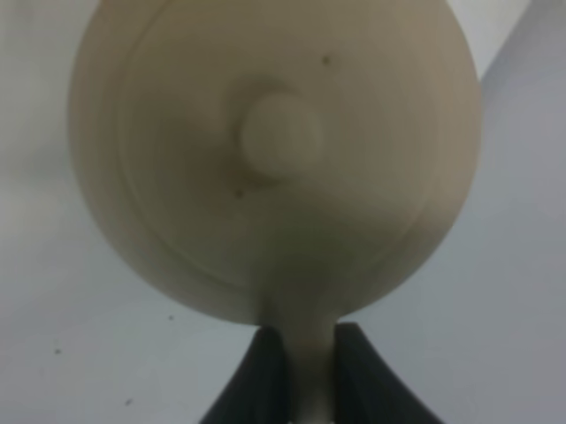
The distance from the camera to the surface at column 96, row 46 comes out to 6.6 inches.
The camera depth at the surface at column 182, row 322 is 12.8 inches.
Ranking the surface at column 27, row 318 and the surface at column 200, row 336 by depth, the farther comes out as the surface at column 200, row 336.
The distance separating the surface at column 96, row 46 and the surface at column 182, row 322 is roughly 7.8 inches.
The camera depth at the surface at column 25, row 291 is 8.8 inches.
Between the surface at column 82, row 87 and the surface at column 513, row 204, the more distant from the lens is the surface at column 513, row 204.
